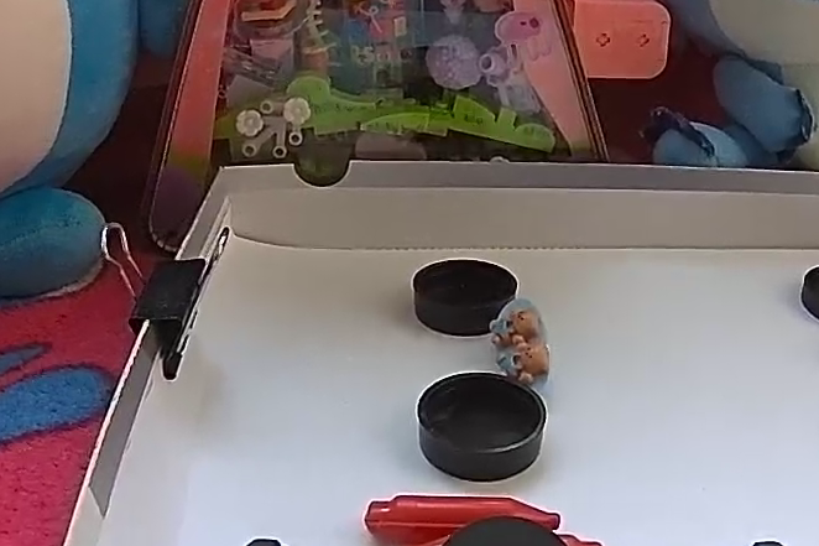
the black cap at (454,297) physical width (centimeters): 3.2
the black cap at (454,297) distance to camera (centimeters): 29.4
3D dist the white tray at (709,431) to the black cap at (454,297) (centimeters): 9.1
